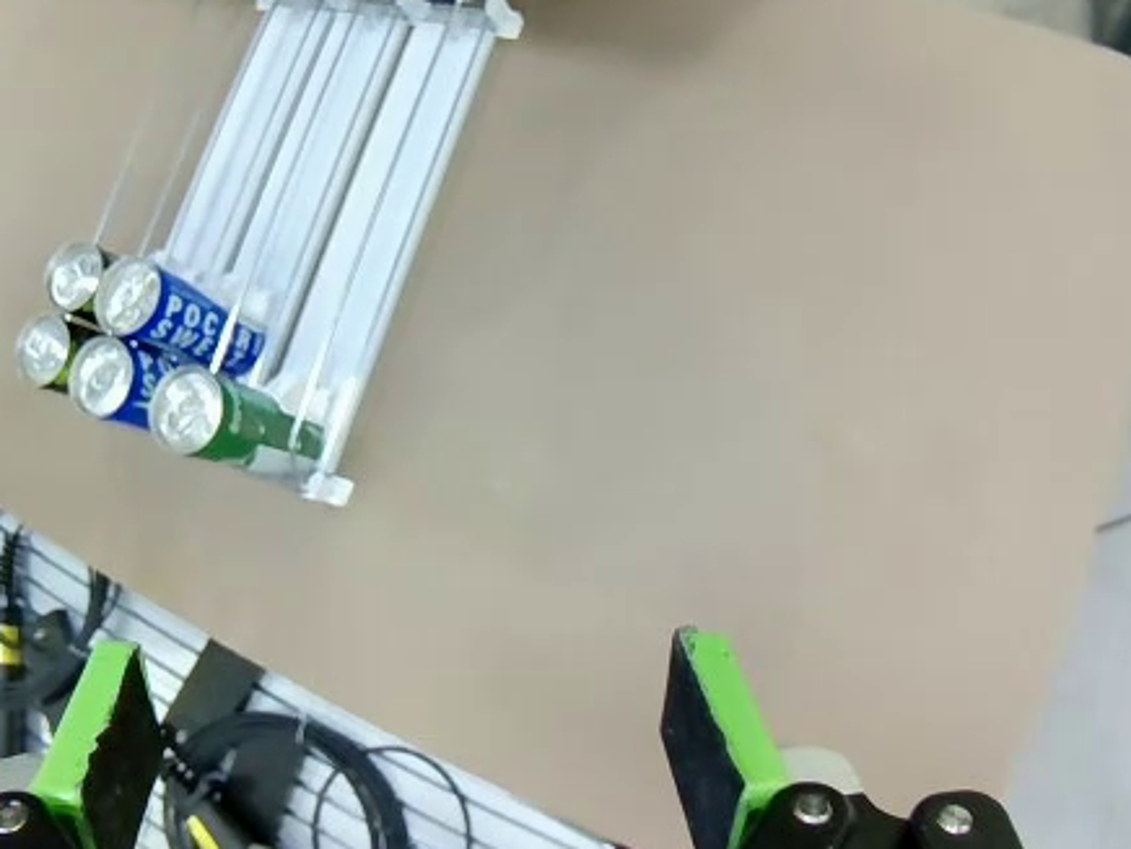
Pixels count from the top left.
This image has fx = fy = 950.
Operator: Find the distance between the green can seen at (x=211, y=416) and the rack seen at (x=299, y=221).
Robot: 8.6 inches
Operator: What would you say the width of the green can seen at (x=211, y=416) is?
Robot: 1.9 inches
